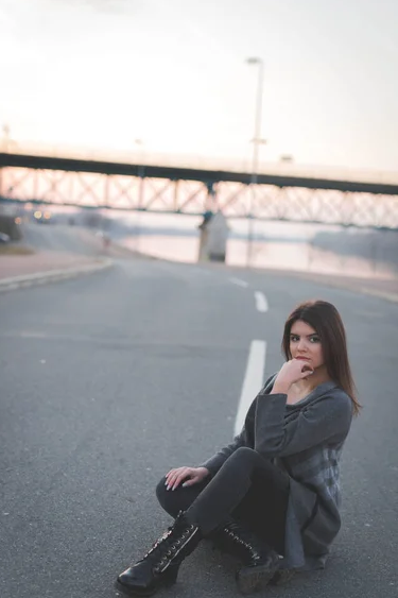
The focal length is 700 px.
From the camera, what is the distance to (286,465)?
3.29 m

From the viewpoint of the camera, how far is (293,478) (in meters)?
3.27

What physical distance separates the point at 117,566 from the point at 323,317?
147cm

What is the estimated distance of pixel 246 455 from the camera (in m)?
3.16

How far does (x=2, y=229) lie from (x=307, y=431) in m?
72.1

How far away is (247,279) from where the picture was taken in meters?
28.5

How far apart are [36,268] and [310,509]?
21658 millimetres

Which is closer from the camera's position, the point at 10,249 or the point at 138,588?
the point at 138,588

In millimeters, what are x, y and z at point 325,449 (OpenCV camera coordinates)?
(586, 699, 3245)

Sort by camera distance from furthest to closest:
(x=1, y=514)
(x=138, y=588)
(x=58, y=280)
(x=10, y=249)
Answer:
(x=10, y=249), (x=58, y=280), (x=1, y=514), (x=138, y=588)

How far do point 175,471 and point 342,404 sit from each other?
90 cm

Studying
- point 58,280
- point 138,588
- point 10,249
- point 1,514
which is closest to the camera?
point 138,588

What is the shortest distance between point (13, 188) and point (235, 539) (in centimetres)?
6568

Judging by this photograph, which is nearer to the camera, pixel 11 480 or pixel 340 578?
pixel 340 578

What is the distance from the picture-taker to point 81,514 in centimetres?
376

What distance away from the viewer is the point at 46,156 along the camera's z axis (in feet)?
198

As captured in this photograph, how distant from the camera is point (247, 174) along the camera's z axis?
59.5 metres

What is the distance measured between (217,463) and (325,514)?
23.0 inches

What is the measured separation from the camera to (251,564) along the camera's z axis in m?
3.09

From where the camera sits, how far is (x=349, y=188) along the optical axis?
6200 centimetres

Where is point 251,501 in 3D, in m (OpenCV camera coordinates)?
(0.24, 0.94, 3.24)

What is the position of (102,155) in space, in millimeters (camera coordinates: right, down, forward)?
(-8307, -12327, 60041)
